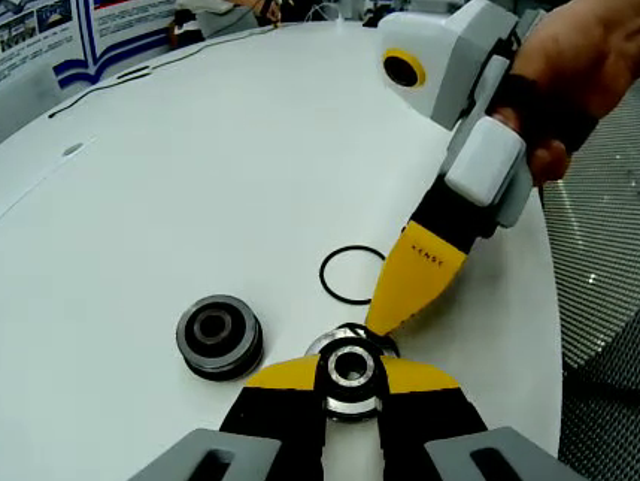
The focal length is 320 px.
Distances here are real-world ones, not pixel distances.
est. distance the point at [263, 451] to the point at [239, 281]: 13.5 centimeters
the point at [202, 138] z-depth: 33.5 centimeters
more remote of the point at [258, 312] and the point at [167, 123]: The point at [167, 123]
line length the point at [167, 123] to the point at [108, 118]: 18.8 centimeters
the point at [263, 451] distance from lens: 5.7 centimeters
